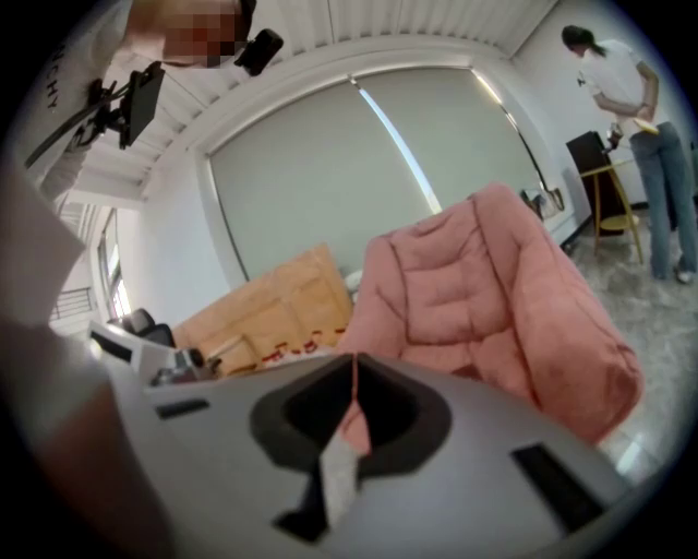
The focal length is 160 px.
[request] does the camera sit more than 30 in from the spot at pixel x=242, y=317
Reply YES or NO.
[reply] YES
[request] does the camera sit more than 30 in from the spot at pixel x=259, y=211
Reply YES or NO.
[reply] YES
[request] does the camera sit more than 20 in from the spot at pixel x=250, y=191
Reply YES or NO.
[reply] YES
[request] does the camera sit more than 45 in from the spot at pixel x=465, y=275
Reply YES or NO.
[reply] NO
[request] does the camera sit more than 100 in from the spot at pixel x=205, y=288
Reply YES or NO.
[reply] NO
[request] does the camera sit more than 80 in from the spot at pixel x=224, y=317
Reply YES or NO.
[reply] NO
